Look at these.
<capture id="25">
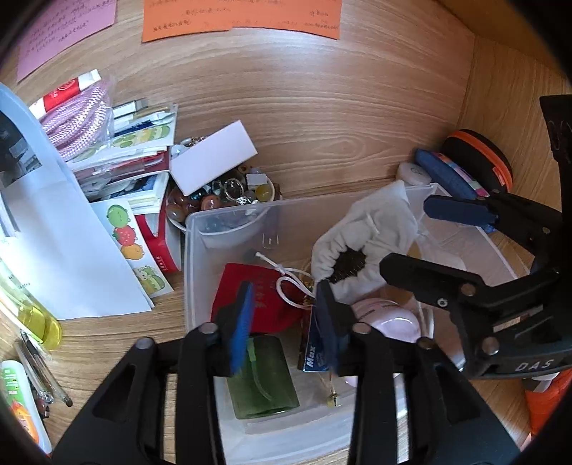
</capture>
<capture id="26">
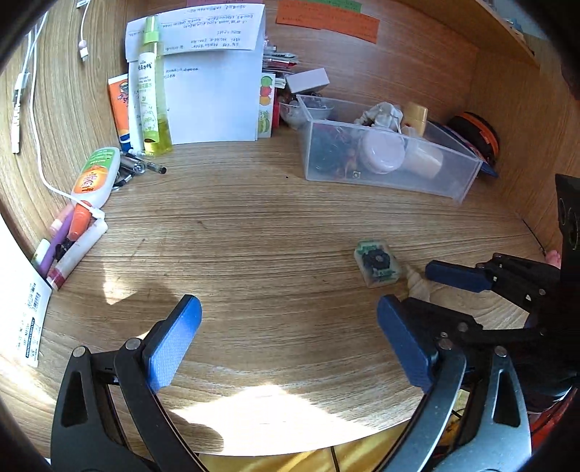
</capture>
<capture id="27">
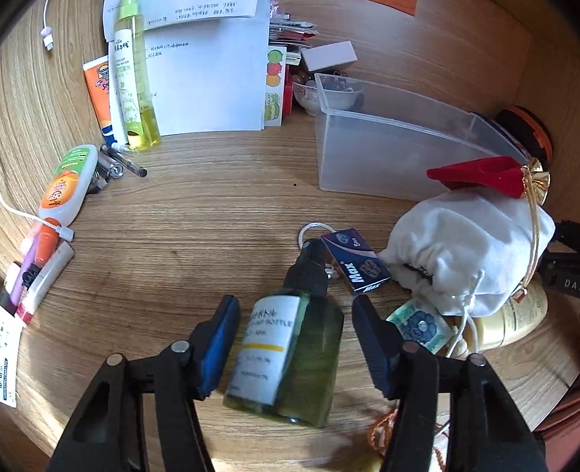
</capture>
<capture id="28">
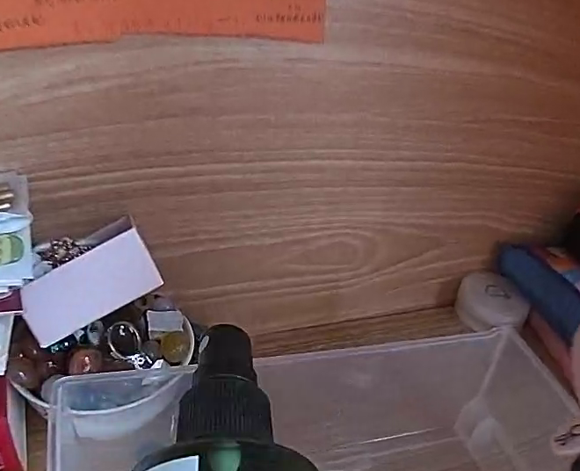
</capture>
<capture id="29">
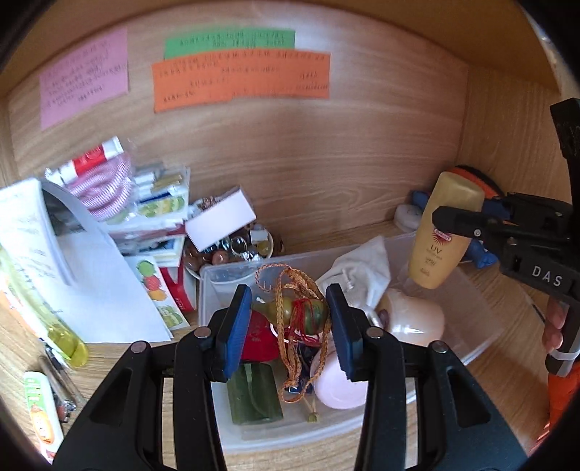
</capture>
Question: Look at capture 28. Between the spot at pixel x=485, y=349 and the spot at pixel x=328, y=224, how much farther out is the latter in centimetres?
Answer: 7.8 cm

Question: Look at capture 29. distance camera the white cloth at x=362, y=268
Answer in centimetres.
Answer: 17.3 cm

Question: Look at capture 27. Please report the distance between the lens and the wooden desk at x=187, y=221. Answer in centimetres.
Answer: 16.7 cm

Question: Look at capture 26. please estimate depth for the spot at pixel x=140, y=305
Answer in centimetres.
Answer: 12.0 cm

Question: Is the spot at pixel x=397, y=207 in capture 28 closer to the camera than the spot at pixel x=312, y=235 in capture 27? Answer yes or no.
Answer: no

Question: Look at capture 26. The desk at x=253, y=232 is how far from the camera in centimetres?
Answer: 18.0 cm

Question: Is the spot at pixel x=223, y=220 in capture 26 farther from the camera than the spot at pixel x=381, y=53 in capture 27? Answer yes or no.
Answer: no

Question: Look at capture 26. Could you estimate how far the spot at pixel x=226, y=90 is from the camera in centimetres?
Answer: 26.3 cm

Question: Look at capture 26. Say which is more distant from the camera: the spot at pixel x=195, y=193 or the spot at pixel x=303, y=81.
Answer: the spot at pixel x=303, y=81

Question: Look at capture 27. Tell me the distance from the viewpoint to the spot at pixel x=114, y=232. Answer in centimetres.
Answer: 15.5 cm

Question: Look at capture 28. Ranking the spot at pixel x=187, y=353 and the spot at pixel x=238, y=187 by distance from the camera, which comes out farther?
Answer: the spot at pixel x=238, y=187

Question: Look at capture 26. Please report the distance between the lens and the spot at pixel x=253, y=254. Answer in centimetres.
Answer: 16.4 cm

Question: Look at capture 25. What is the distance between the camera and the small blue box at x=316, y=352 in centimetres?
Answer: 13.0 cm

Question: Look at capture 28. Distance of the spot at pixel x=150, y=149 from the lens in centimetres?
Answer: 30.7 cm

